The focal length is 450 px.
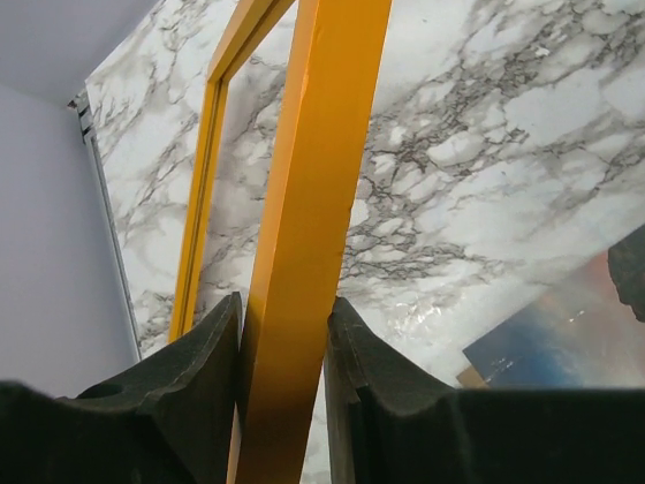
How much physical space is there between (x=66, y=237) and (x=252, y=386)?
514 mm

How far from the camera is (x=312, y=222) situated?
0.383 feet

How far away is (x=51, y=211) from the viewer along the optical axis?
0.537 meters

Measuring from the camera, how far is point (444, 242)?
1.096 ft

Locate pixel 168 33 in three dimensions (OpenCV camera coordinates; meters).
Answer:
(-0.176, -0.238, 0.512)

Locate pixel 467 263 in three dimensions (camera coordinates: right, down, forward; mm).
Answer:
(103, 15, 325)

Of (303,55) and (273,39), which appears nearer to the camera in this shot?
(303,55)

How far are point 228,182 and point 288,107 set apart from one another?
336mm

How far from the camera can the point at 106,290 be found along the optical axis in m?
0.551

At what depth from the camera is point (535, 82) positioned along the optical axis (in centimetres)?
31.3

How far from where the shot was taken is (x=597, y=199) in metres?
0.288

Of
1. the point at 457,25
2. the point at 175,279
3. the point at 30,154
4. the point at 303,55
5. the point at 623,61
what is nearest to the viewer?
the point at 303,55

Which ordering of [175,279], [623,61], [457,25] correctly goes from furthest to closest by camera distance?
[175,279], [457,25], [623,61]

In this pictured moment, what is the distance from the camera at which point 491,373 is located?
0.308 m

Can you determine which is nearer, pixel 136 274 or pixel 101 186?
pixel 136 274

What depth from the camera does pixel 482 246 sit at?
32.1 centimetres

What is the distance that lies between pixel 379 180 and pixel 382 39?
254 millimetres

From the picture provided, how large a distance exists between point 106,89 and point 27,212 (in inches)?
7.20

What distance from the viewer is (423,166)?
347mm

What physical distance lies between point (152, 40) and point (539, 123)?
0.440 meters

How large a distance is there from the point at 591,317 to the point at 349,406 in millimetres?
275

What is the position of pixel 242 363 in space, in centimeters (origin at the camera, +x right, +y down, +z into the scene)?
(-2.1, 3.2, 11.7)

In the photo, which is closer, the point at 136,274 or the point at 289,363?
the point at 289,363
